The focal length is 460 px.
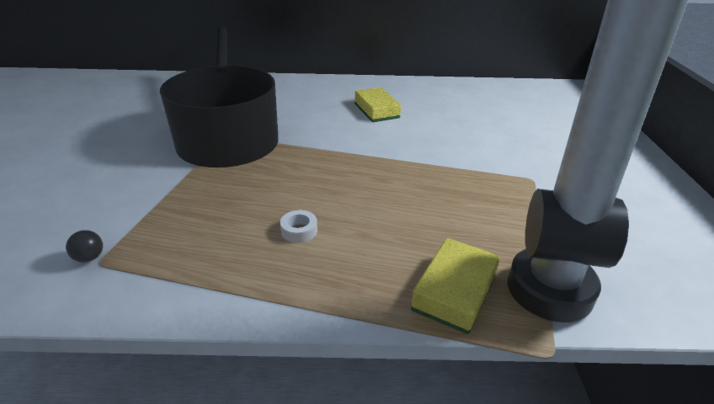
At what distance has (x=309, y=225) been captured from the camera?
66.5cm

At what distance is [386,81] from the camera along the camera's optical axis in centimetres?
117.7

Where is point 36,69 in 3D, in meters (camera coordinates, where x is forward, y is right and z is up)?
(1.199, -0.827, 0.342)

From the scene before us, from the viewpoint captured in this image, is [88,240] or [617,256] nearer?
[617,256]

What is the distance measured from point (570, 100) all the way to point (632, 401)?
67.9 cm

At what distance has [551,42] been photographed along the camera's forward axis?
1156 mm

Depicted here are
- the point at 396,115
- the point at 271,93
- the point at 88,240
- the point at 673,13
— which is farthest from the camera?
the point at 396,115

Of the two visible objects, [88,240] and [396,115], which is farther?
[396,115]

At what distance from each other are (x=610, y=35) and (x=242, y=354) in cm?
50.1

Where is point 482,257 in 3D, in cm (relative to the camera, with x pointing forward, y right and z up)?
(59.3, 16.1, -7.0)

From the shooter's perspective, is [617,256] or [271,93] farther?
[271,93]

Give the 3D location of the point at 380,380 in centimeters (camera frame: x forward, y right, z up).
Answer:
(120.2, 6.0, -46.1)

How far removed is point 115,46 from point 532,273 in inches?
44.47

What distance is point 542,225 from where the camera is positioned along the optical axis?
1.638 feet

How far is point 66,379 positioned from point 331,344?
1.01 meters

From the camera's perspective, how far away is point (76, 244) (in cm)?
59.5

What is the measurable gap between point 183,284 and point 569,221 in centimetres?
46.8

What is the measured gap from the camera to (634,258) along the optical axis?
0.65 metres

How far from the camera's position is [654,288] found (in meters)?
0.60

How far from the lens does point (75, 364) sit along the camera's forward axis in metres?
1.22

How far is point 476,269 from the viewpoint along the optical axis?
22.60 inches

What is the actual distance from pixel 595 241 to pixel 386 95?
0.62 m

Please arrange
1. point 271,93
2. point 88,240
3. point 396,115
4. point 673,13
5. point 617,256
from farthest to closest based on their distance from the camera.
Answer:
point 396,115
point 271,93
point 88,240
point 617,256
point 673,13
